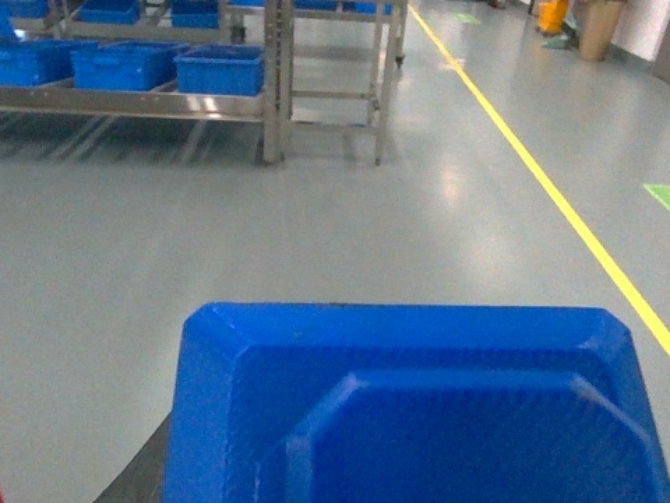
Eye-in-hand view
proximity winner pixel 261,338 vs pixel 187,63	pixel 261,338
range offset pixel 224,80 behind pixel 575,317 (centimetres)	232.5
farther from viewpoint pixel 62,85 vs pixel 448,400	pixel 62,85
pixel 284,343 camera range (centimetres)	6.4
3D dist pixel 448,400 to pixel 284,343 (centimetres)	1.9
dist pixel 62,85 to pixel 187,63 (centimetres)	57.9
